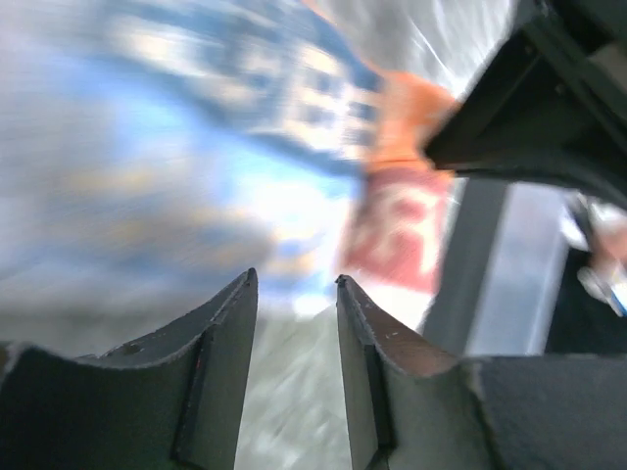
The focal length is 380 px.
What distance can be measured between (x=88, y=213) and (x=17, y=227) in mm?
19

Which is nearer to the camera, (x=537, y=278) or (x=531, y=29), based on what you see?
(x=531, y=29)

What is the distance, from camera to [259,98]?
0.163 metres

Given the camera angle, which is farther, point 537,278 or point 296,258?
point 537,278

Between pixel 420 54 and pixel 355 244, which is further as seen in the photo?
pixel 420 54

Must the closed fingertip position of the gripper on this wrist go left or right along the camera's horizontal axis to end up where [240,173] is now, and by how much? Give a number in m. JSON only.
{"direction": "left", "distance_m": 0.024}

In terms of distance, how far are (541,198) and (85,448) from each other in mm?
634

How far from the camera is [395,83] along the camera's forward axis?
0.195 metres

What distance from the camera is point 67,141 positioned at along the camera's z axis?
0.114 m

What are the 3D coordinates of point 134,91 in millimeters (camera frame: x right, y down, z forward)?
(-58, -48, 125)

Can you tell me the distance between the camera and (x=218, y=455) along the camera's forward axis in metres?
0.095

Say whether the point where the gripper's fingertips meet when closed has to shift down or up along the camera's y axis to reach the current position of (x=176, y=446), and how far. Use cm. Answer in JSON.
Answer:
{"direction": "down", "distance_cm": 2.0}

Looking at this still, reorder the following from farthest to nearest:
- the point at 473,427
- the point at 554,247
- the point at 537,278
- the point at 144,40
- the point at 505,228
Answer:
the point at 554,247 → the point at 537,278 → the point at 505,228 → the point at 144,40 → the point at 473,427

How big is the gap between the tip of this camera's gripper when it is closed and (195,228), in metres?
0.045

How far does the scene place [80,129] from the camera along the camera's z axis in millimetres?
116

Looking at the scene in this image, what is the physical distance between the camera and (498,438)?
0.030m

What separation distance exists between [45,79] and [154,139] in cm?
3.4

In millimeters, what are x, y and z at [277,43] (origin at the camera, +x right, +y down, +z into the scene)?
(-15, -84, 165)

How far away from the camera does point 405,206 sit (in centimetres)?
18.9

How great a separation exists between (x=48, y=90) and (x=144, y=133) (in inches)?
1.14

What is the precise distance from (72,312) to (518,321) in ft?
1.998

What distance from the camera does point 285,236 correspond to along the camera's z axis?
18.5 centimetres

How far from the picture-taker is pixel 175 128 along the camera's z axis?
0.452ft

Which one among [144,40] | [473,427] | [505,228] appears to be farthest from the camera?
[505,228]

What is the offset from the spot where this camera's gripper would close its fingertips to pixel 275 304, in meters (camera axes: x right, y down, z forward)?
(-0.012, 0.015, 0.041)

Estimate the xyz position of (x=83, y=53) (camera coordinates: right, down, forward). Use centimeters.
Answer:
(-6.8, -5.5, 11.3)

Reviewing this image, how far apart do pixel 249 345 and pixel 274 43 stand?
12.5 centimetres
